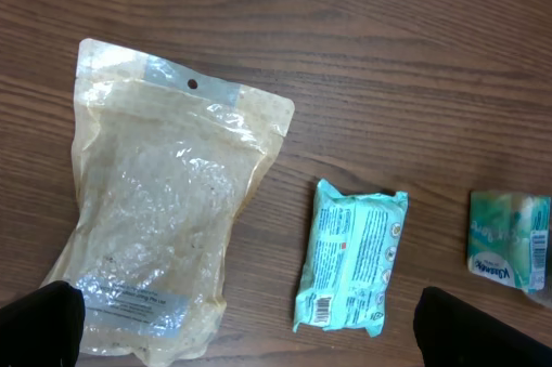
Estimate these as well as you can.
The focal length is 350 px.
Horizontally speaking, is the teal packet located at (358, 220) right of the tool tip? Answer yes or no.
Yes.
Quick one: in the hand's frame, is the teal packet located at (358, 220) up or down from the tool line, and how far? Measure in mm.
78 mm down.
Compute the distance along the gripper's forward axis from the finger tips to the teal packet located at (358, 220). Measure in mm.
162 mm.
